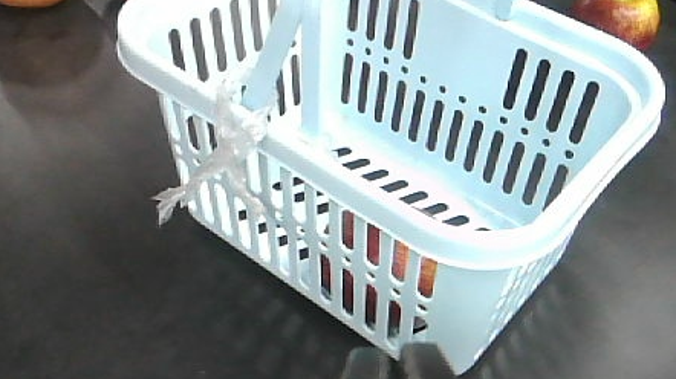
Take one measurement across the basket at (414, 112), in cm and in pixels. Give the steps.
Real size ≈ 24.9 cm
Endpoints: (217, 233), (568, 18)
Size in pixels = √((568 − 217)² + (233 − 18)²) = 412 px
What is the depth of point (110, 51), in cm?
64.0
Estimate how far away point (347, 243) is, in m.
0.41
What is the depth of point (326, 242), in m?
0.41
